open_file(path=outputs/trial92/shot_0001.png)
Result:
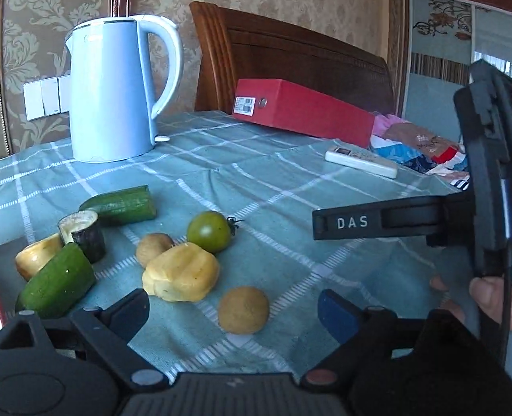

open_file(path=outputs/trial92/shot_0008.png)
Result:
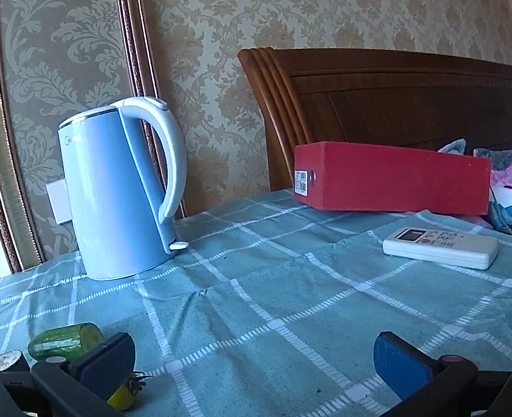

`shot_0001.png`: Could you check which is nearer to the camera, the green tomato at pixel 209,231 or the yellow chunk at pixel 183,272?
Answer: The yellow chunk
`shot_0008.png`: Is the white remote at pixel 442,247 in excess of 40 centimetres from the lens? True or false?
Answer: False
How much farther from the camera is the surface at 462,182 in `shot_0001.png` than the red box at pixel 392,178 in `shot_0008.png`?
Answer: 18 centimetres
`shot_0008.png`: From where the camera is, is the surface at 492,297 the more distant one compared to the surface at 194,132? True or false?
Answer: False
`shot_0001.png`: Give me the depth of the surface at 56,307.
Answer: 15 centimetres
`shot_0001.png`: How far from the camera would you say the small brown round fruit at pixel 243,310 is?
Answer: 16 centimetres
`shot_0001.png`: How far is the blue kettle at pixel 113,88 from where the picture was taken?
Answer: 39 centimetres
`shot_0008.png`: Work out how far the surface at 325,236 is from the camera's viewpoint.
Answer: 48 centimetres
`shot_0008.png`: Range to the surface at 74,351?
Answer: 26 centimetres
